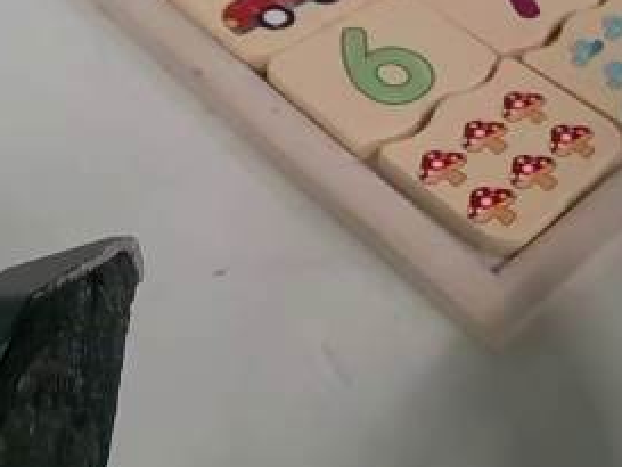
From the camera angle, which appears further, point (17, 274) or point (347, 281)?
point (347, 281)

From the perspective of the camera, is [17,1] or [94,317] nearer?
[94,317]

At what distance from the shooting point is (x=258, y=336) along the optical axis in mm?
129

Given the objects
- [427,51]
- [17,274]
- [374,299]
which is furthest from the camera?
[427,51]

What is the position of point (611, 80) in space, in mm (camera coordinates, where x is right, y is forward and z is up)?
(56, 161, 28)

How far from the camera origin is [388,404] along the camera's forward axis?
0.407 feet

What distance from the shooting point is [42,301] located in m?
0.076

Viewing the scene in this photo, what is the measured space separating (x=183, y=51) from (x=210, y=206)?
3.6cm

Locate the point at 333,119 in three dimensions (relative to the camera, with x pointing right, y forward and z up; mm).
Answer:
(4, 151, 19)

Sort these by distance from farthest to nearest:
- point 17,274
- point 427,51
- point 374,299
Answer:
point 427,51 → point 374,299 → point 17,274

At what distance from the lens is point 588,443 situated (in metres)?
0.122

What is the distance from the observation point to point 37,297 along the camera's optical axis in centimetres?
7.6

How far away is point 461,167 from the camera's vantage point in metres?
0.147

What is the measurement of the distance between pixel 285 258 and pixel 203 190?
0.019 meters

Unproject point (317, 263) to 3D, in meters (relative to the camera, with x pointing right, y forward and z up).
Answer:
(0.001, 0.138, -0.004)

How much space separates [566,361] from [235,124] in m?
0.066

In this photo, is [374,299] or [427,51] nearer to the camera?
[374,299]

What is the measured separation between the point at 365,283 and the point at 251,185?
26mm

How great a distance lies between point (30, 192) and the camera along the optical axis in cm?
14.3

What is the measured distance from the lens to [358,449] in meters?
0.120

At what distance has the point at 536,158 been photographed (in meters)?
0.149

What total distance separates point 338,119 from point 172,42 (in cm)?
3.6

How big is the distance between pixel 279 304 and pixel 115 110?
0.048 m
